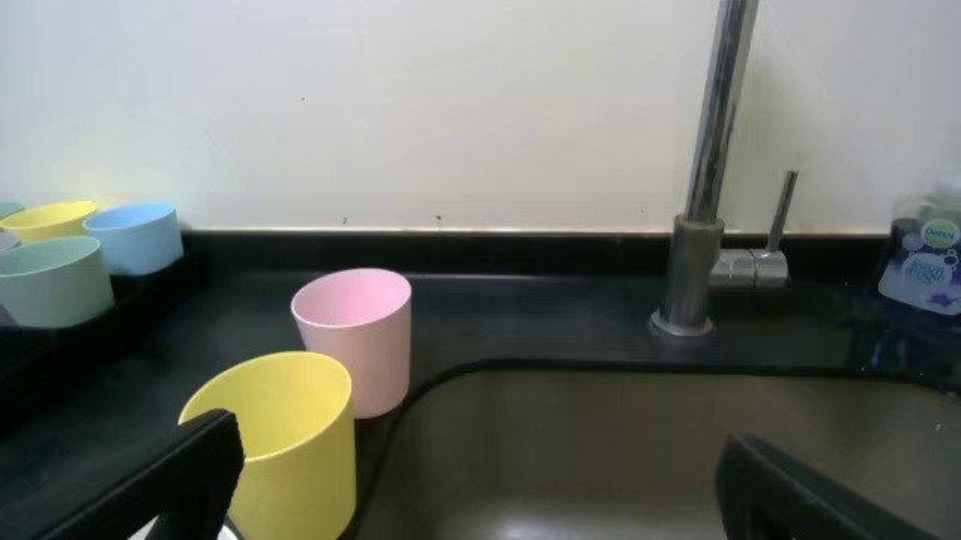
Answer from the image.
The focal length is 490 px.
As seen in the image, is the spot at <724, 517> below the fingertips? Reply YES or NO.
YES.

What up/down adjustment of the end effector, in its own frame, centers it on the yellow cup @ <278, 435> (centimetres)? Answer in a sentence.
It's 12.8 cm down in the gripper's frame.

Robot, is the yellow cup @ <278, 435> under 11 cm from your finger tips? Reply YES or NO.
NO

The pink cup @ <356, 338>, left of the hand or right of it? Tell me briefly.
Left, I think.

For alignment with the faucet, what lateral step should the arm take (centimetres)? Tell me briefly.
Something like 16.3 cm right.

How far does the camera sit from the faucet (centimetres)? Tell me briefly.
36.2 cm from the camera.

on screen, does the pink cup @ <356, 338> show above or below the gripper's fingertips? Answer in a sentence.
The pink cup @ <356, 338> appears above the gripper's fingertips in the camera image.

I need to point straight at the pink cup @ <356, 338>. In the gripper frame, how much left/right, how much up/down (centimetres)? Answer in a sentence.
It's 7.7 cm left and 10.0 cm down.

